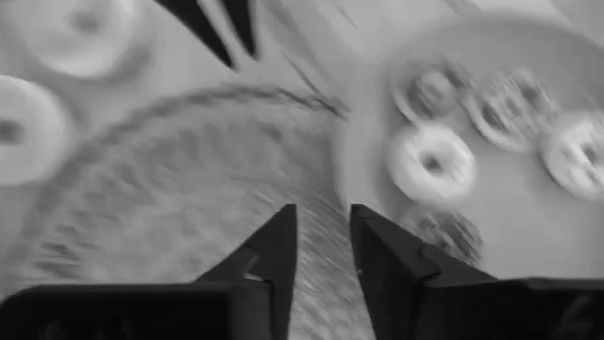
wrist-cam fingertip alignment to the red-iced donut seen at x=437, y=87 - Right: 0.076 m, up: 0.035 m.
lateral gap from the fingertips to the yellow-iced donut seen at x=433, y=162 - Right: 0.071 m.
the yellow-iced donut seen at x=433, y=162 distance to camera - 0.188 m.
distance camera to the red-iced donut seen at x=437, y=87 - 0.193 m.
